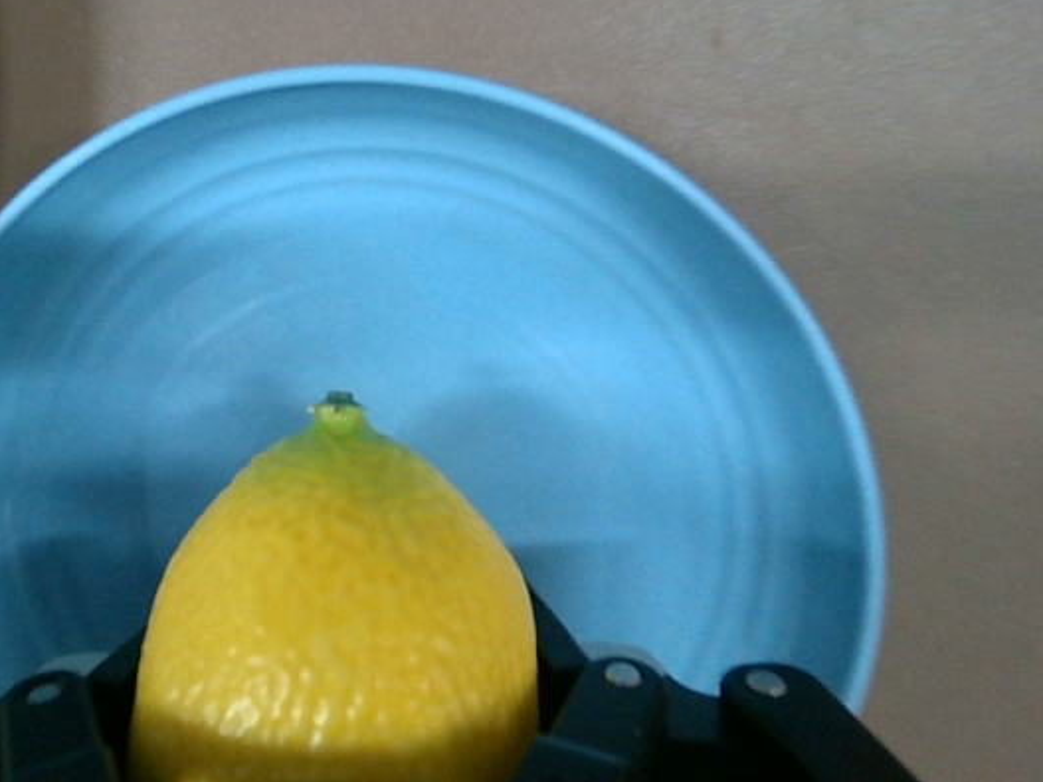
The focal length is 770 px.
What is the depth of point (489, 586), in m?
0.11
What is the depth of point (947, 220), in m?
0.15
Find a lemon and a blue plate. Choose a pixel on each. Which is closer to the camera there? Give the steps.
Lemon: at (341, 624), depth ≈ 9.6 cm
Blue plate: at (434, 244), depth ≈ 15.5 cm
Compare the depths: 9.6 < 15.5
Closer: lemon
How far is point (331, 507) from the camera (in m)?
0.11
